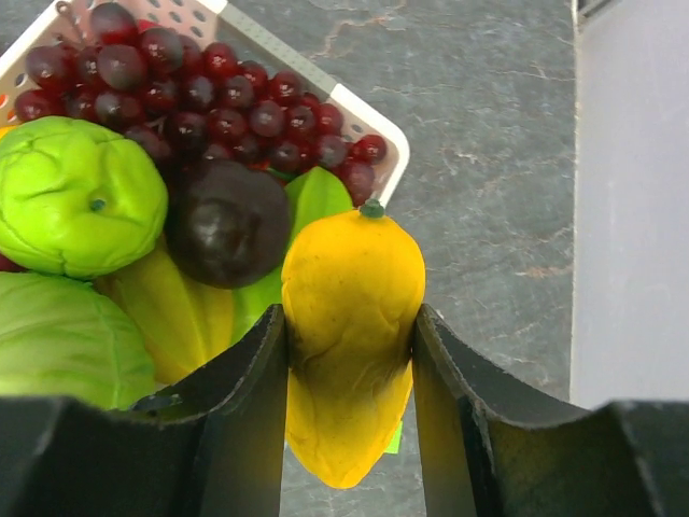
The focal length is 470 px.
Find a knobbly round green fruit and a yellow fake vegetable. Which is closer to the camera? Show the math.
Knobbly round green fruit: at (70, 198), depth ≈ 16.4 cm
Yellow fake vegetable: at (352, 271), depth ≈ 12.0 cm
Compare the depths: 12.0 < 16.4
Answer: yellow fake vegetable
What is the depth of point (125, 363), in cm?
16.2
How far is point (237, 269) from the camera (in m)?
0.217
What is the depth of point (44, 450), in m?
0.032
